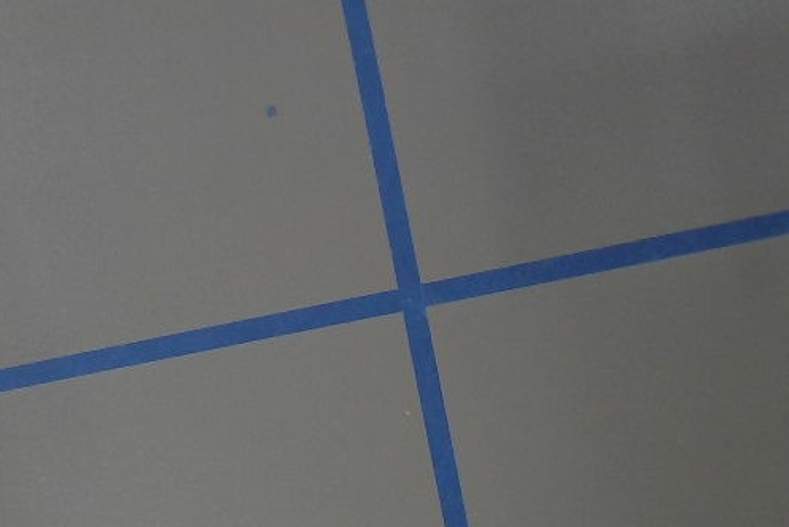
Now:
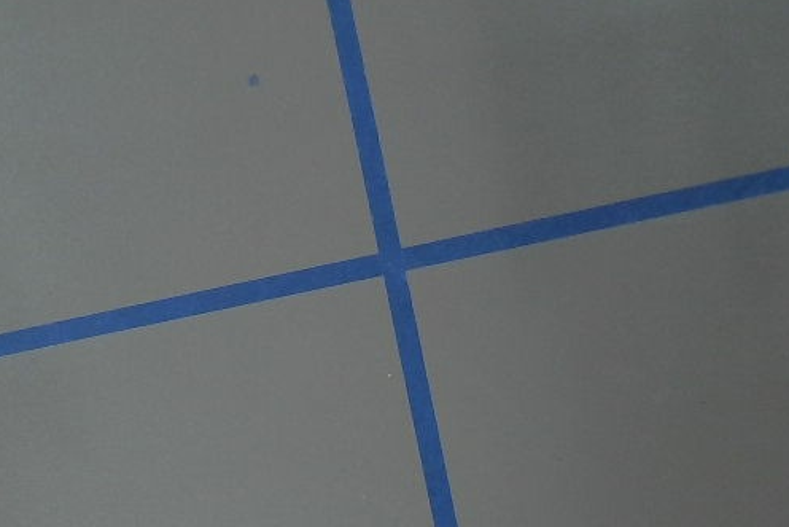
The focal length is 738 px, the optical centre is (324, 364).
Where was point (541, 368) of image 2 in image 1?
[562, 407]
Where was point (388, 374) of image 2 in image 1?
[407, 412]
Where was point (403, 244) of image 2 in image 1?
[423, 280]
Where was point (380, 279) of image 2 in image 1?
[400, 315]
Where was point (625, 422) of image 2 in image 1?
[647, 462]
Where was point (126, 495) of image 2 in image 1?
out of view
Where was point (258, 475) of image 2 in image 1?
[274, 512]
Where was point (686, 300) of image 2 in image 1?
[710, 339]
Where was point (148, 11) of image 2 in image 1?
[165, 40]
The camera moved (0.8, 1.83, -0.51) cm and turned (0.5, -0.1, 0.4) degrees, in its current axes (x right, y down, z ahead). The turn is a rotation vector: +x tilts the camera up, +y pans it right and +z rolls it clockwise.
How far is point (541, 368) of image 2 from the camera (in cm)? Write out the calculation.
Match in image 1: (562, 407)
Lens distortion: small
Corrected for the turn = (562, 407) rotated by (-0.5, 0.1, -0.4) degrees = (564, 412)
Disparity in y = 412 - 368 = 44 px
Pixels from centre = 412 - 364 = 48 px
Depth = (focal length * move down - pixels from centre * move ahead) / disparity = (738 * 1.83 - 48 * (-0.51)) / 44 = (1350.54 - (-24.48)) / 44 = 1375.02 / 44 = 31.3 cm
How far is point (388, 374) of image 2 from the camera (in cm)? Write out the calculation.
Match in image 1: (407, 412)
Lens distortion: small
Corrected for the turn = (407, 412) rotated by (-0.5, 0.1, -0.4) degrees = (409, 418)
Disparity in y = 418 - 374 = 44 px
Pixels from centre = 418 - 364 = 54 px
Depth = (focal length * move down - pixels from centre * move ahead) / disparity = (738 * 1.83 - 54 * (-0.51)) / 44 = (1350.54 - (-27.54)) / 44 = 1378.08 / 44 = 31.3 cm
